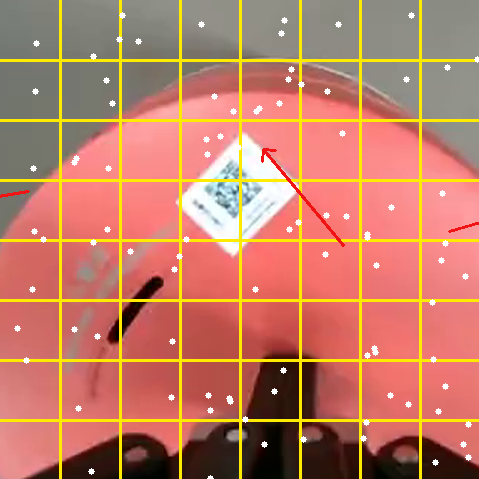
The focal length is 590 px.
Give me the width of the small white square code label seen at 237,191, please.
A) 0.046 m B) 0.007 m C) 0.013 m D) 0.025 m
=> D)
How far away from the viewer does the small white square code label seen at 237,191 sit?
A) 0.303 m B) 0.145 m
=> B)
